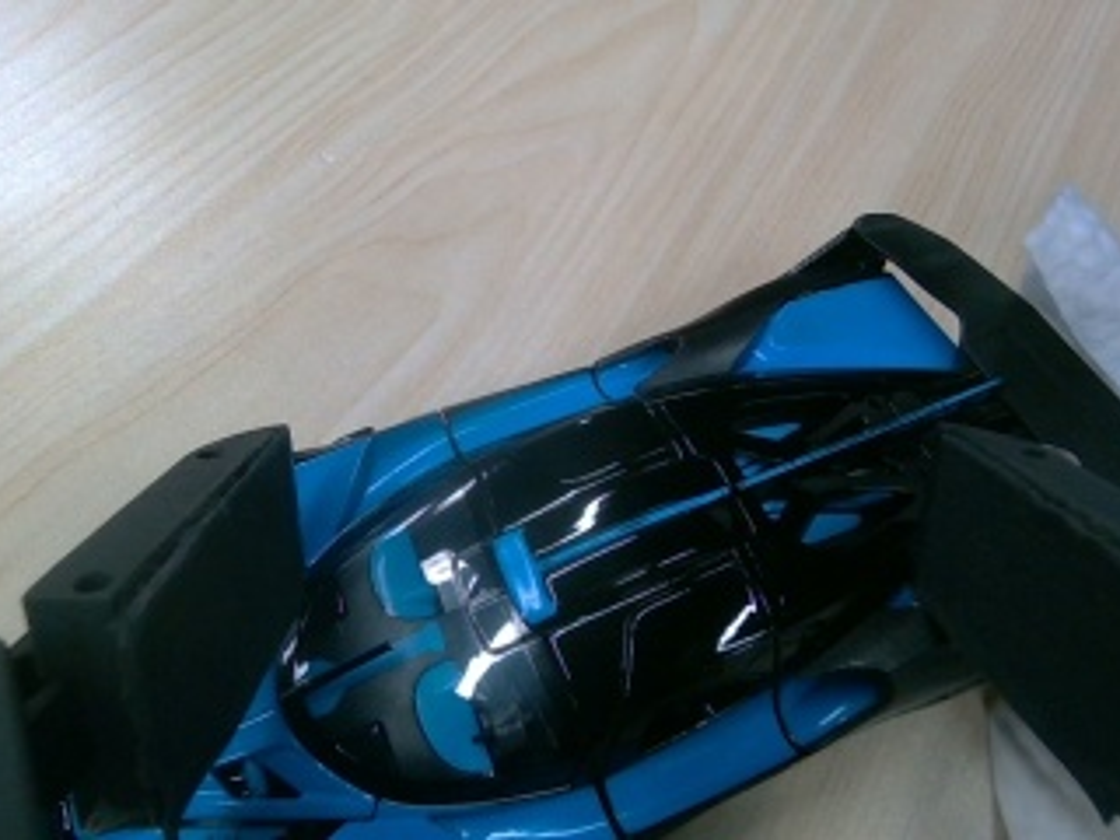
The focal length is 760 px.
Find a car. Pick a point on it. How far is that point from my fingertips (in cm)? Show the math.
Where the fingertips would meet: at (600, 470), depth ≈ 11.4 cm
Car: at (610, 621), depth ≈ 9.2 cm
Ahead = object depth − fingertip depth = 9.2 − 11.4 = -2.2 cm
Right of the fingertips ≈ 0.0 cm
Down from the fingertips ≈ 1.7 cm
Straight-line distance = √(ahead² + right² + down²) = √((-2.2)² + 0.0² + 1.7²) = 2.8 cm
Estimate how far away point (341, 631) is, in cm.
9.8
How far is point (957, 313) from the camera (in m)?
0.12
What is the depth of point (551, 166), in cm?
17.7
